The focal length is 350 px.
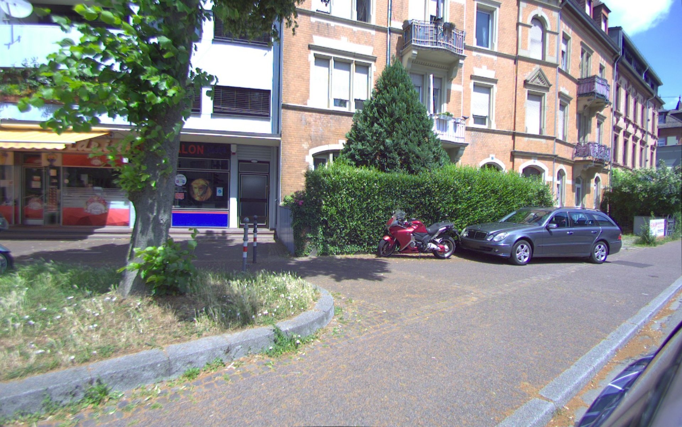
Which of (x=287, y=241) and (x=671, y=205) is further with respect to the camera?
(x=671, y=205)

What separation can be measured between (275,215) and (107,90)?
10.5 metres

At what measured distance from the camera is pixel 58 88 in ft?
10.6

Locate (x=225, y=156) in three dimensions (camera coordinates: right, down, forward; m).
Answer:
(-4.17, -1.92, 13.28)

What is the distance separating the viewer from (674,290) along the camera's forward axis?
6.67m

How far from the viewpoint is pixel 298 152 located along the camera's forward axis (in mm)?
12863

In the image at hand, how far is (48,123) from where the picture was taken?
3.32m

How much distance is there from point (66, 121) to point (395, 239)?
22.8ft

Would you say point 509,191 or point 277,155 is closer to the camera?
point 509,191

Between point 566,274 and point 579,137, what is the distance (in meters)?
15.4

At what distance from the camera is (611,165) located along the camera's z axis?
2306cm

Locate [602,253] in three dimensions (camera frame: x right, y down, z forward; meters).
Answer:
(7.32, 1.17, 9.69)

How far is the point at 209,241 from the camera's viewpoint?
11755mm

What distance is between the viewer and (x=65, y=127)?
3.67m

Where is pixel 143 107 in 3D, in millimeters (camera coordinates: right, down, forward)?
(-1981, -1005, 3624)

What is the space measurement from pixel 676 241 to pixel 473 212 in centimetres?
1386

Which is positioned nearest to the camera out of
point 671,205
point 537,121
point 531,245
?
point 531,245

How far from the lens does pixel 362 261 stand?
27.1 feet

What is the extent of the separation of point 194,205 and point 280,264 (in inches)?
359

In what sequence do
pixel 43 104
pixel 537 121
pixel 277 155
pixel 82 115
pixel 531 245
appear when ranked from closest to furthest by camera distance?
1. pixel 43 104
2. pixel 82 115
3. pixel 531 245
4. pixel 277 155
5. pixel 537 121

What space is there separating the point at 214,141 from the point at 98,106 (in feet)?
33.7

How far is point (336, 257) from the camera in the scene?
8.57 m
